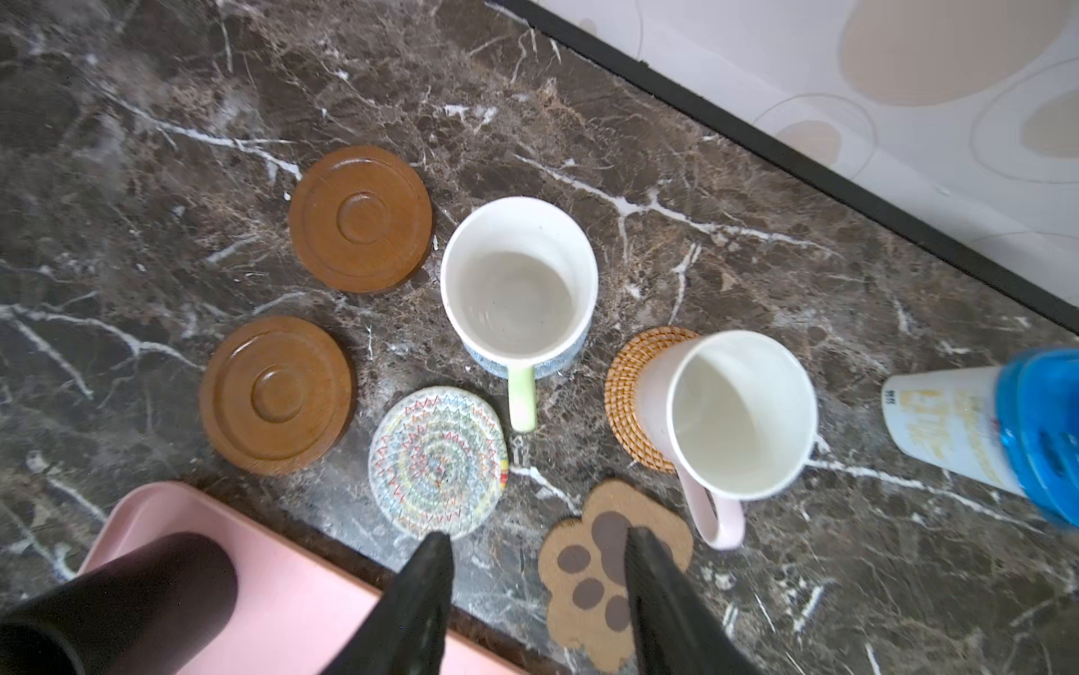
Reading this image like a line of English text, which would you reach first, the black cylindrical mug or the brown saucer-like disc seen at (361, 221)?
The black cylindrical mug

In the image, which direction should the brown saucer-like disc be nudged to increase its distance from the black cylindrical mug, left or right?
Right

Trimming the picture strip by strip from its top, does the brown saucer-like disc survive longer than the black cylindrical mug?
No

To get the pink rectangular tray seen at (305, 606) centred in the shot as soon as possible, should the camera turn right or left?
Left

